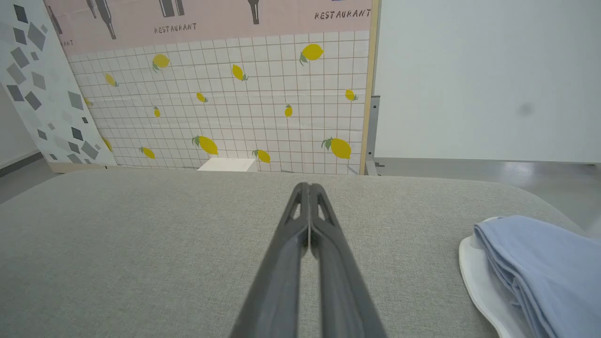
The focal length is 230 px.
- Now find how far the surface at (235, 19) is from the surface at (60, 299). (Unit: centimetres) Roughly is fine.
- Best guess: 84 centimetres.
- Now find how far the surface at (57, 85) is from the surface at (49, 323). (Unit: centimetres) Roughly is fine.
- Best guess: 130 centimetres.
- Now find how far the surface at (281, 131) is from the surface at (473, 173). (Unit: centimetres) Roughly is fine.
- Best guess: 89 centimetres.
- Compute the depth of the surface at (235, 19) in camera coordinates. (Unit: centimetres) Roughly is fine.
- The camera is 77 centimetres from the surface at (235, 19).
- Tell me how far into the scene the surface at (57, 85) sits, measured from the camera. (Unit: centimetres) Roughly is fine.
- It's 102 centimetres away.
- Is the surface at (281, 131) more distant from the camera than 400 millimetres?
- yes
